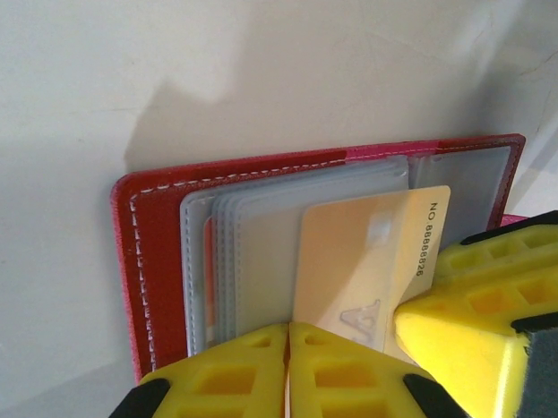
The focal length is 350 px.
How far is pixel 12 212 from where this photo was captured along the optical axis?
0.182 ft

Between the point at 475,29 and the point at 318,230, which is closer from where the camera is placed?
the point at 318,230

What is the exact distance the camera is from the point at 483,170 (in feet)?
0.434

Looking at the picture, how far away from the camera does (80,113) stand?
0.184ft

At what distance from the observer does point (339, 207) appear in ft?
0.284

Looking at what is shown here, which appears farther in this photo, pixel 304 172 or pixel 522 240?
pixel 522 240

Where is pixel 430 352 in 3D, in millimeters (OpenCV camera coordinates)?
(45, 43, 104)

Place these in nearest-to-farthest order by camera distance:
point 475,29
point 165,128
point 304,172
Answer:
point 165,128 < point 304,172 < point 475,29

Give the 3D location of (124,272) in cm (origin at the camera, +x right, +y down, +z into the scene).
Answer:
(-2.9, 1.2, 6.6)

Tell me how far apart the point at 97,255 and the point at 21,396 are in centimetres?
3.1

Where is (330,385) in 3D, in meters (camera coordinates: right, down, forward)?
(0.010, 0.036, 0.072)

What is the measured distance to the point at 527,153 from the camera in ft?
0.543

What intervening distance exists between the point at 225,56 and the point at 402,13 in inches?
2.02

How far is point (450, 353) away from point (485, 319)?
14 millimetres

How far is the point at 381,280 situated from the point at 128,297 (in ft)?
0.234

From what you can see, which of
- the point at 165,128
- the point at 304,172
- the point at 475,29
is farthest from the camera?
the point at 475,29

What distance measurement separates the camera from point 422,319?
10.4cm

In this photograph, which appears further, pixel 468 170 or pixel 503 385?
pixel 468 170

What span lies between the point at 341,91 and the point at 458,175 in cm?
6.4

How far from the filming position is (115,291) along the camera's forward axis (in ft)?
0.231

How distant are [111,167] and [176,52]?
2.3 centimetres

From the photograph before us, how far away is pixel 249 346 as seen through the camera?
0.077 m

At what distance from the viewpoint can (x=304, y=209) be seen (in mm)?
82
